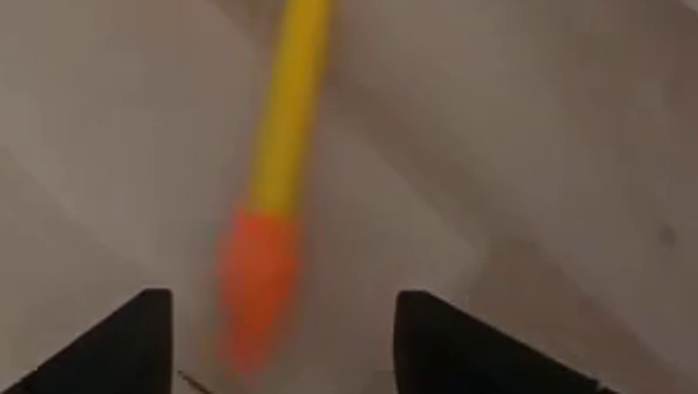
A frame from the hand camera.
Give me the depth of the spot at pixel (97,113).
4.8 in
Is the spot at pixel (450,245) more remote from the camera than the spot at pixel (443,336)?
yes
Report the point-to-point distance between the spot at pixel (223,111) and the spot at pixel (97,113).
0.8 in
distance from the spot at pixel (443,336) to the spot at pixel (450,245)?
1.4 in
